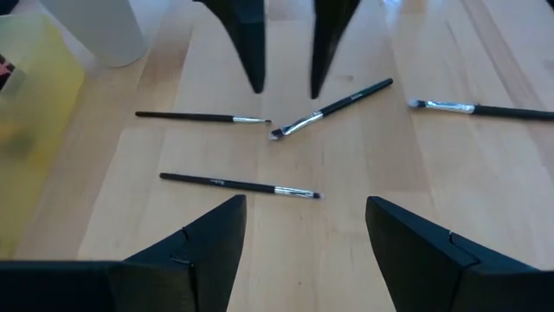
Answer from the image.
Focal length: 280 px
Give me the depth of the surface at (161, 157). 25.9 cm.
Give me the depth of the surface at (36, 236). 23.1 cm.
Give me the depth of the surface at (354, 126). 25.8 cm.
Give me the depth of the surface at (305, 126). 26.3 cm.
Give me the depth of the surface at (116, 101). 29.9 cm.
